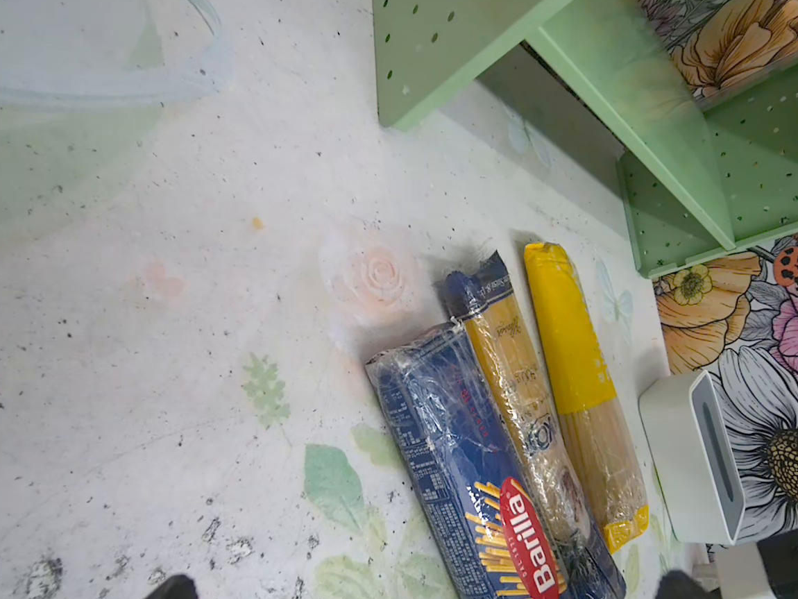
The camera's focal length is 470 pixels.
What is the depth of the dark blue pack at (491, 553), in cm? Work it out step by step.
Real size ≈ 6.5 cm
Opposite edges: (448, 571), (544, 532)
Size in the image = √((544 − 448)² + (571 − 532)²) = 104 px
Depth = focal length × real size / size in the image = 470 × 6.5 / 104 = 29.4 cm
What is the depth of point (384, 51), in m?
0.34
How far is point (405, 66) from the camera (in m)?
0.33
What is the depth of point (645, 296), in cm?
69.1
